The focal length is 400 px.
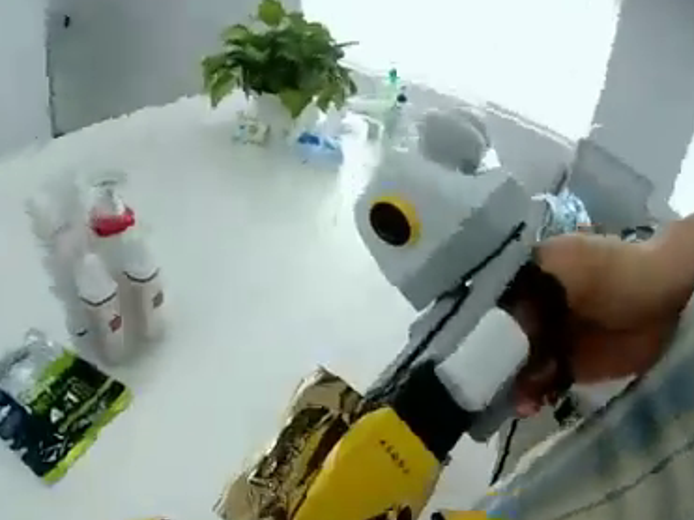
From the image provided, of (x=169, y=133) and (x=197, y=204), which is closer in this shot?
(x=197, y=204)

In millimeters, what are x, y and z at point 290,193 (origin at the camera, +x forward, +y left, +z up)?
(591, 82, 102)

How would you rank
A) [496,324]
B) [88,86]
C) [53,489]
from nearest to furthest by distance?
[496,324] < [53,489] < [88,86]

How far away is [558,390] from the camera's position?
162 mm

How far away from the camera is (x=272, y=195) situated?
1.921 feet

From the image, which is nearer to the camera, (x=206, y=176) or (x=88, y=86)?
(x=206, y=176)

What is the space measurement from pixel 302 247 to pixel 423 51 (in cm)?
150.3

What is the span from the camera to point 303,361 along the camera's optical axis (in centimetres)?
34.7

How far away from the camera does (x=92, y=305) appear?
0.280 m

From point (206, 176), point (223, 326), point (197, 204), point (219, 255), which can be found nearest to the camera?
point (223, 326)

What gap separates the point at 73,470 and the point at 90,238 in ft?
0.639

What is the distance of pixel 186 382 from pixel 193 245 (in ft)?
0.693

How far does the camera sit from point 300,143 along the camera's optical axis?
29.26 inches

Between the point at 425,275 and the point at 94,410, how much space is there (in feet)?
0.979

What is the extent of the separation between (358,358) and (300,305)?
0.087 metres

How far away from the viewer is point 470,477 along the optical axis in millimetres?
268

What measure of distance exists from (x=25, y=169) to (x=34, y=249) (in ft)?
1.632

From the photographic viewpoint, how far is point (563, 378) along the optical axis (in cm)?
16.4

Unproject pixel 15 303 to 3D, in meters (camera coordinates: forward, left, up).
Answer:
(0.375, 0.420, -0.033)

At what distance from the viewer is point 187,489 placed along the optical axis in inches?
9.39

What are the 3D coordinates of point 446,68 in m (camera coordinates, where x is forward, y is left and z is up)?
(1.574, -0.451, 0.862)

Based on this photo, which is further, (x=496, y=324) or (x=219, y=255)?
(x=219, y=255)

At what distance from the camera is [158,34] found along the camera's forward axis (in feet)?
2.407
